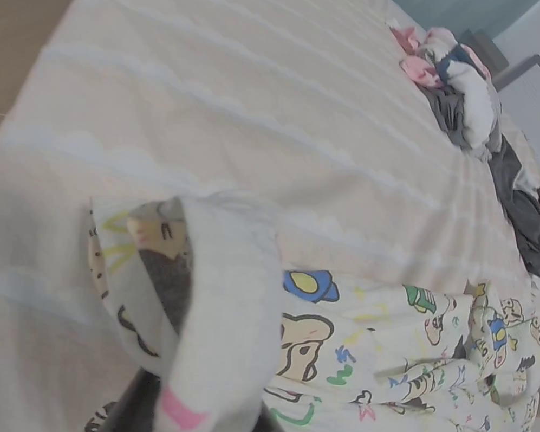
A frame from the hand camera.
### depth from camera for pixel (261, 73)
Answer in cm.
23.4 centimeters

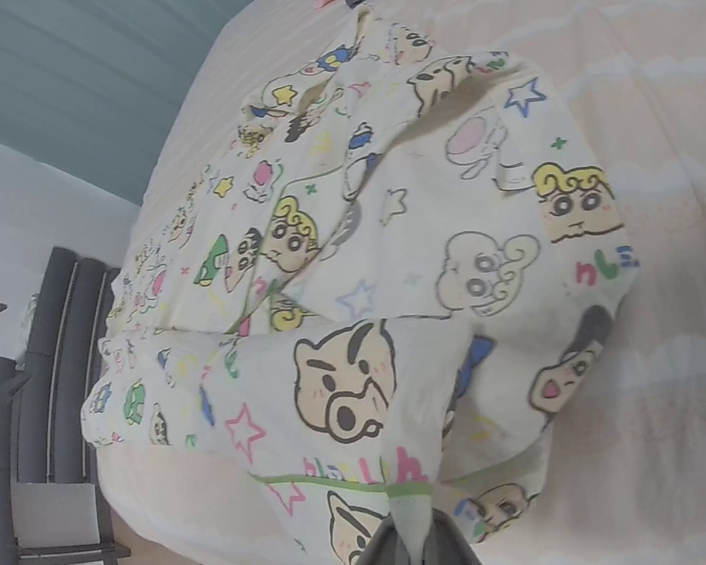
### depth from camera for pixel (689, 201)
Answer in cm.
9.0 centimeters

